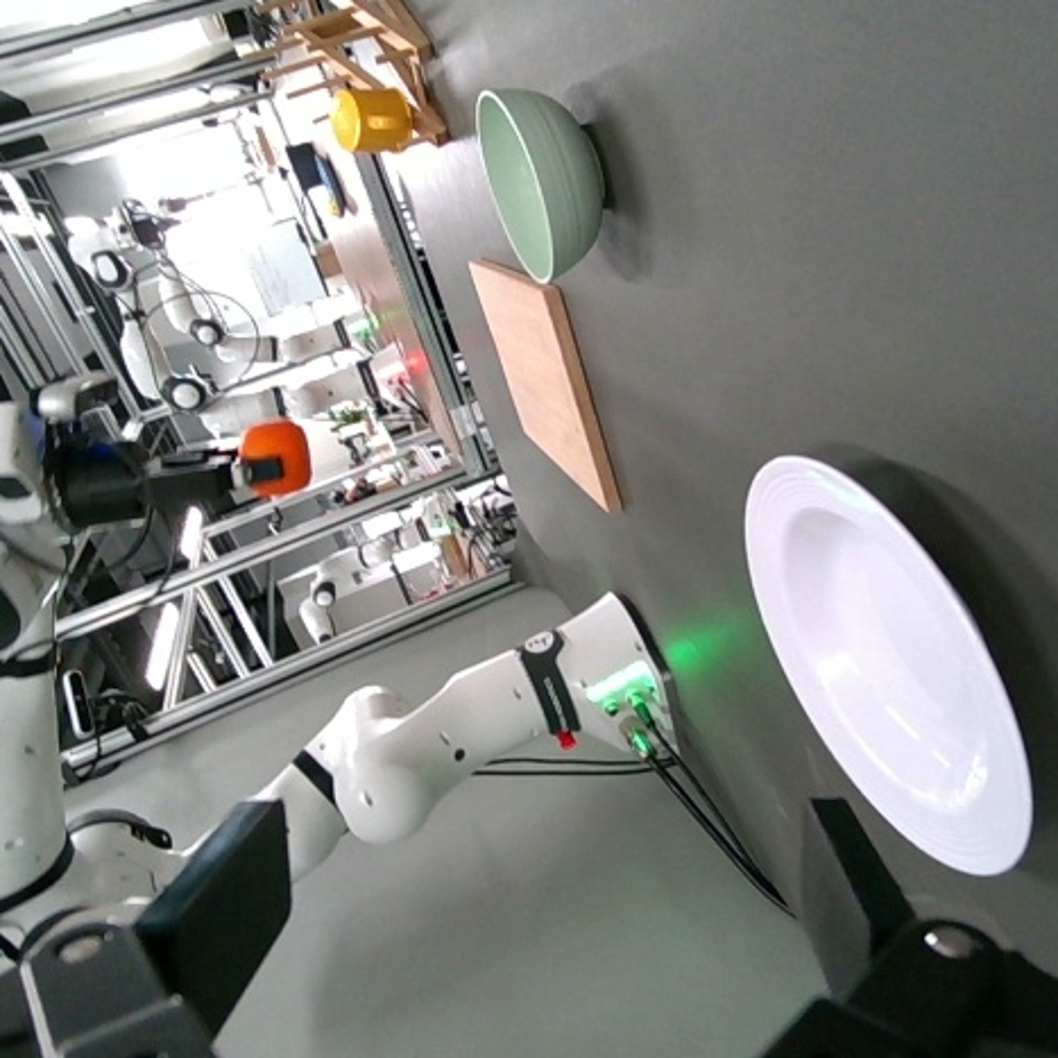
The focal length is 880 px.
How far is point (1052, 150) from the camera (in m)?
0.258
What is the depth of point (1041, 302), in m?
0.285
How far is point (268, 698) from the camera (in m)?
1.625
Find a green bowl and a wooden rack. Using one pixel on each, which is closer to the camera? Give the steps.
Green bowl: pixel (542, 182), depth ≈ 55.5 cm
Wooden rack: pixel (343, 16), depth ≈ 102.0 cm
Comparison: 55.5 < 102.0
Closer: green bowl
